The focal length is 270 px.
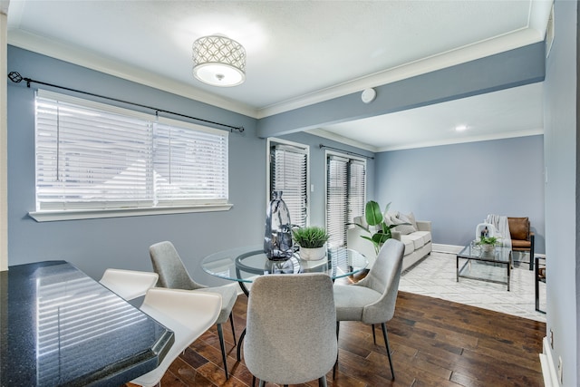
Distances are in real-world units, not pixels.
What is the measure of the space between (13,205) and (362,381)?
269 cm

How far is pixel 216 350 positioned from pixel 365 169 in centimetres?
516

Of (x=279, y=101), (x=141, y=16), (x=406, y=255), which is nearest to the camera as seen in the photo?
(x=141, y=16)

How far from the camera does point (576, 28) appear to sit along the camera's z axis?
0.98m

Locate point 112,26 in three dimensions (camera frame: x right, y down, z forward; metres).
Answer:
(-1.21, -1.14, 1.83)

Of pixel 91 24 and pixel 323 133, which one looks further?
pixel 323 133

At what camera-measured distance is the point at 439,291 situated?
3441 millimetres

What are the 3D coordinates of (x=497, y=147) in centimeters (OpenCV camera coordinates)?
(405, -90, 525)

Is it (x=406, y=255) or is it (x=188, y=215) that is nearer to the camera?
(x=188, y=215)

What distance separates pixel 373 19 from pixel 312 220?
3336 millimetres

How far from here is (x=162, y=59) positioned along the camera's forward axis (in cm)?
225

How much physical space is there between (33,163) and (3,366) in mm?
2032

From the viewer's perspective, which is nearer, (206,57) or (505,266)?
(206,57)

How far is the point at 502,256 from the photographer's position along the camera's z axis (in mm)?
3764

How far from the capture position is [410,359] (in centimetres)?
202

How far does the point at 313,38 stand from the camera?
6.36ft

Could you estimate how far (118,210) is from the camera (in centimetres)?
236

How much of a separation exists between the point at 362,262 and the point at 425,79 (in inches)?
63.9

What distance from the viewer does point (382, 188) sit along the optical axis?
22.0 feet

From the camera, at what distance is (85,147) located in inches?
86.7

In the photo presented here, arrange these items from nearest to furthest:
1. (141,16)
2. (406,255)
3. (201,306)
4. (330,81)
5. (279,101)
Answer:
1. (201,306)
2. (141,16)
3. (330,81)
4. (279,101)
5. (406,255)

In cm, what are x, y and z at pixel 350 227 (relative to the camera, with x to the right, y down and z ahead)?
(113, 63, 501)

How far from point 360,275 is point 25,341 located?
161 inches
